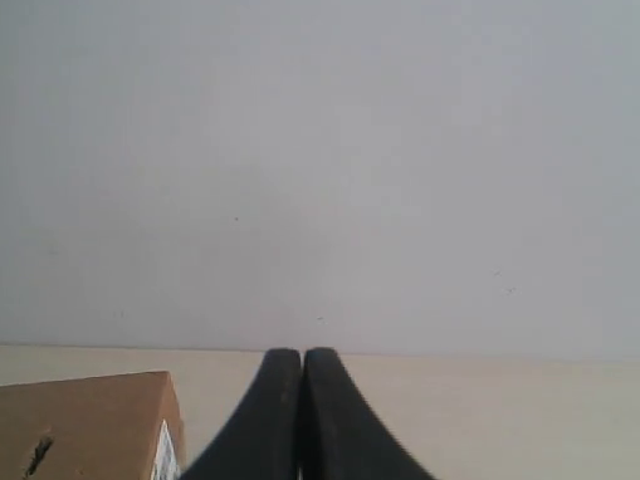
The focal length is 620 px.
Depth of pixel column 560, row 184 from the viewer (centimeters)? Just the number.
64.3
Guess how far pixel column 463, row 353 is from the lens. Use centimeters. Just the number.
71.5
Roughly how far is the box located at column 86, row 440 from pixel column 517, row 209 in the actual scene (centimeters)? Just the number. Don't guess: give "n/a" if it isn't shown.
47.0
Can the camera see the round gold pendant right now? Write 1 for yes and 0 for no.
0
